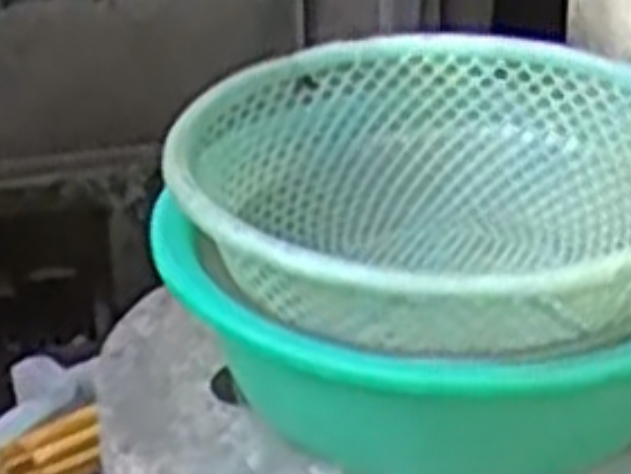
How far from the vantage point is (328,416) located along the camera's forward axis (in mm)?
870

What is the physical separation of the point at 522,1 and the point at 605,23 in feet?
3.937

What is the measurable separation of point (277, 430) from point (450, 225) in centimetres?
17.6

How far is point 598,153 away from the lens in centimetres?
93.9

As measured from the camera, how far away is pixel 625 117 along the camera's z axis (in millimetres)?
931

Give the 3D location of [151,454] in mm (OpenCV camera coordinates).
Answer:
(-91, 121, 867)

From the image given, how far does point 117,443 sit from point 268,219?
164mm

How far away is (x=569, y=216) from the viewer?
36.95 inches

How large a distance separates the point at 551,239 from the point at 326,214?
0.136 metres

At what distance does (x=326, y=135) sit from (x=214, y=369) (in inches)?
6.22

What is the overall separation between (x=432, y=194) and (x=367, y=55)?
0.095 meters

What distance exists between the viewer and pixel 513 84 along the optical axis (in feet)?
3.144

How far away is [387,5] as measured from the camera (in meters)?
2.409

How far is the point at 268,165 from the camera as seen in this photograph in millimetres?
941

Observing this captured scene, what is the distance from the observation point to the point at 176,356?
0.948 metres

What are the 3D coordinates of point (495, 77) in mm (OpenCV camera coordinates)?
(110, -97, 961)

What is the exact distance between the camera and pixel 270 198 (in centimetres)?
94.0

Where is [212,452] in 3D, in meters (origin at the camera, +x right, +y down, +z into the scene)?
(-0.057, 0.120, 0.869)

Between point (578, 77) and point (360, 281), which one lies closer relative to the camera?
point (360, 281)
